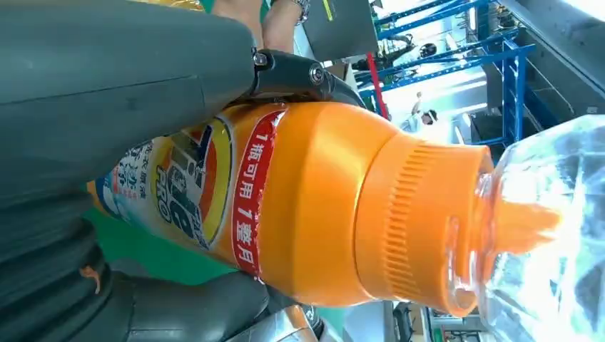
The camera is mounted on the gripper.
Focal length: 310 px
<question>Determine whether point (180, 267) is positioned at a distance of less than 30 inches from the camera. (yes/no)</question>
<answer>Yes.</answer>
